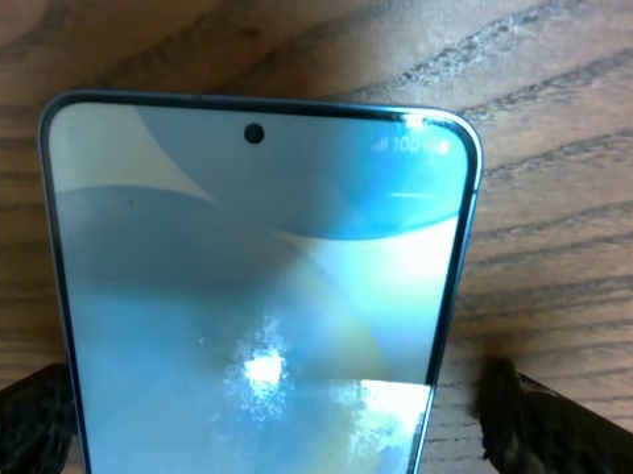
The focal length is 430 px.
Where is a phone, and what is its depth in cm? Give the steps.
Position in the image: (261, 217)
Edges: (57, 282), (456, 282)
Apparent size = 456 - 57 = 399 px
Actual size: about 7.9 cm
Depth = focal length * actual size / apparent size = 430 * 7.9 / 399 = 8.5 cm
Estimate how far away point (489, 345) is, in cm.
9.2
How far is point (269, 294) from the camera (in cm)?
8.4
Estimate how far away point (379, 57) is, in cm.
7.4
